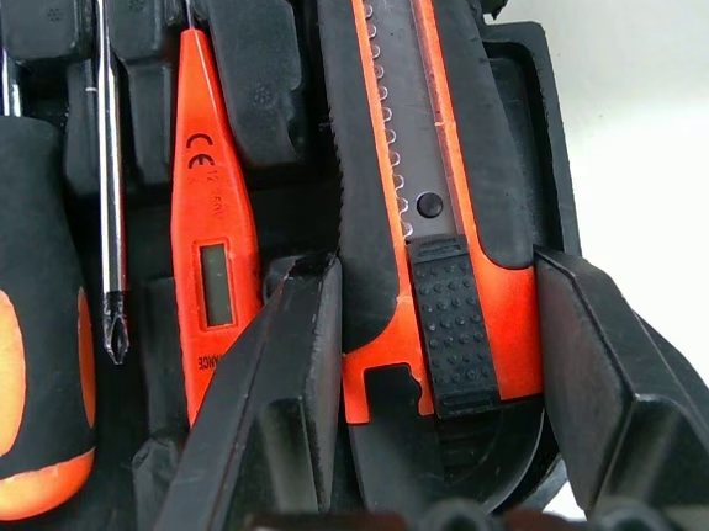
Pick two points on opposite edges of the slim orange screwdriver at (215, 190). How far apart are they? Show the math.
Physical span: about 1.5 cm
Opposite edges: (173, 195), (244, 188)
Span in the image = sqrt((244 - 173)^2 + (195 - 188)^2) = 71 px
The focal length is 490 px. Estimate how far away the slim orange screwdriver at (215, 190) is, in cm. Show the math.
Distance from the camera = focal length * physical span / span in the image = 490 * 1.5 / 71 = 10.4 cm
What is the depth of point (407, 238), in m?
0.096
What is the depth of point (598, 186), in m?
0.123
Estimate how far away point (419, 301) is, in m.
0.092
